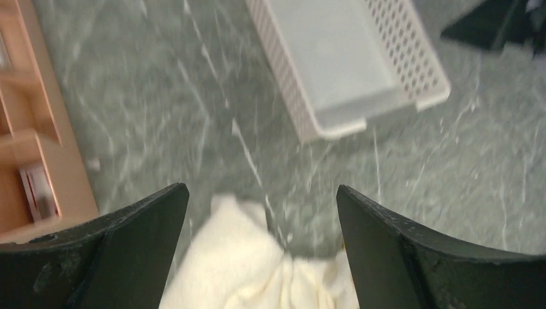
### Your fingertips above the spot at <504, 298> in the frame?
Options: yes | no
yes

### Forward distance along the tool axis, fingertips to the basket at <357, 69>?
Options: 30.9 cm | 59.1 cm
30.9 cm

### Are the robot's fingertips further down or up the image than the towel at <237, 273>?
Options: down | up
up

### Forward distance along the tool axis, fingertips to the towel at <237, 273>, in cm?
0.8 cm

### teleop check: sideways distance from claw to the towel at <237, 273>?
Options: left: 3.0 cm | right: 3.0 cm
left: 3.0 cm

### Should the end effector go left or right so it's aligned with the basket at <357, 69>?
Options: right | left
right

